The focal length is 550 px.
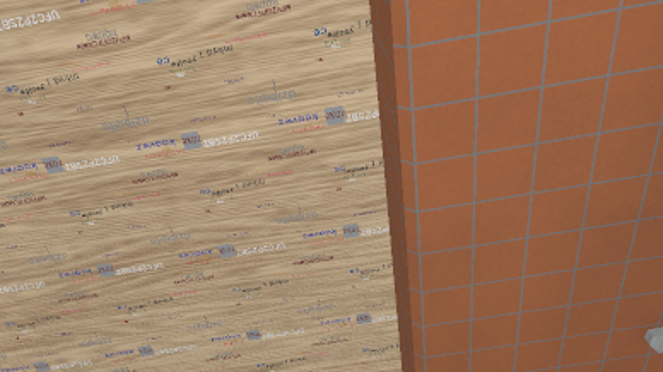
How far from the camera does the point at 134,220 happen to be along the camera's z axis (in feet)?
3.542

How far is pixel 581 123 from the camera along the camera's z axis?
101mm

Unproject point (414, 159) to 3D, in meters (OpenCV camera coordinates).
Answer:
(0.015, -0.005, 0.102)

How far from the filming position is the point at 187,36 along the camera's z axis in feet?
2.949

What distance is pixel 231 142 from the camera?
1009 mm

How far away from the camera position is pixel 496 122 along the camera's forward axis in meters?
0.099

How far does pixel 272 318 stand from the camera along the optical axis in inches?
49.67

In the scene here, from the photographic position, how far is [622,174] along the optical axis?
0.108 metres

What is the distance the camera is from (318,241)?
1.152 metres

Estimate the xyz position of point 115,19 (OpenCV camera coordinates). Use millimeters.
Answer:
(-345, -264, 873)

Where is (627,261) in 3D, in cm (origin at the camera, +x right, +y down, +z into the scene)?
(6.2, 1.6, 12.1)

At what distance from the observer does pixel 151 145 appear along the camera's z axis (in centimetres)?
99.6
